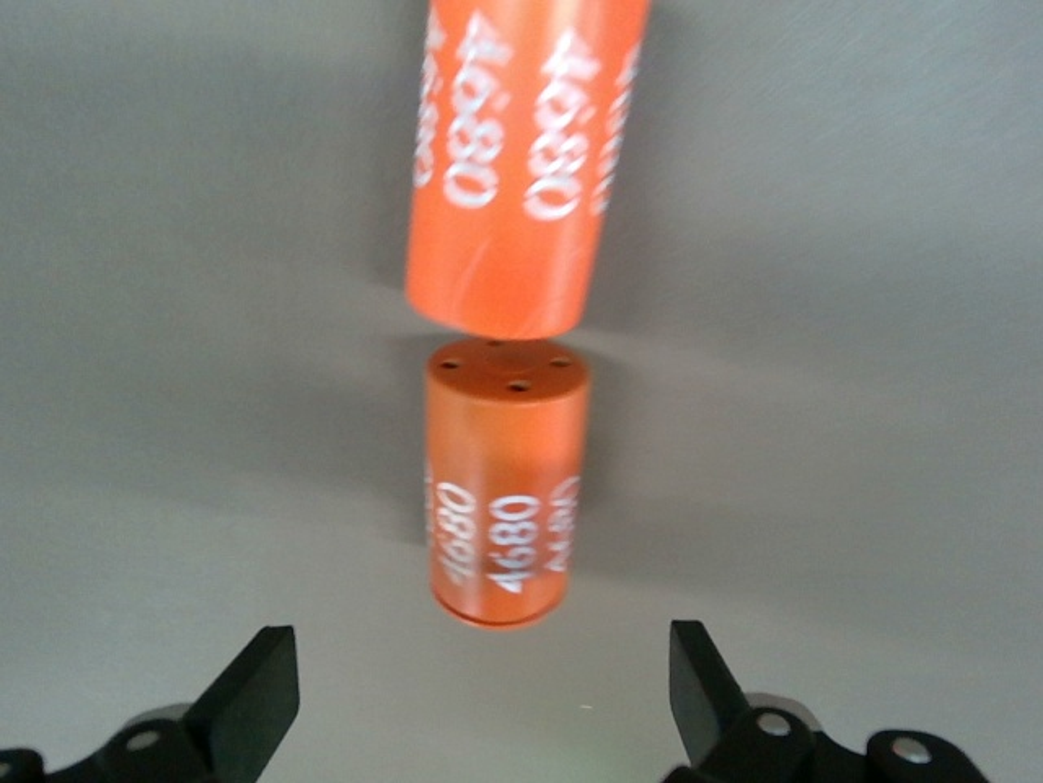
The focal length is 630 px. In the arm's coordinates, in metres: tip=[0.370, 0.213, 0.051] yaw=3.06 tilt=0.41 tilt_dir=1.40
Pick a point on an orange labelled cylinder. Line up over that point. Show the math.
Orange labelled cylinder: pixel (527, 77)
Where the gripper would land: (493, 580)
Error right in the image ≈ 0.011 m
Error up in the image ≈ 0.129 m
Image right, in the arm's axes = (cos(yaw), sin(yaw)) = (cos(3.06), sin(3.06)) = (-0.997, 0.082)
Image up, in the arm's axes = (-sin(yaw), cos(yaw)) = (-0.082, -0.997)
Move = error right × image right + error up × image up = 0.011 × (-0.997, 0.082) + 0.129 × (-0.082, -0.997) = (-0.022, -0.128) m
New position = tip + move = (0.370, 0.213) + (-0.022, -0.128) = (0.348, 0.085) m
Length of the move = √((-0.022)² + (-0.128)²) = 0.130 m
Lined up before moving (within 0.02 m)? 0.130 ≥ 0.02, so no
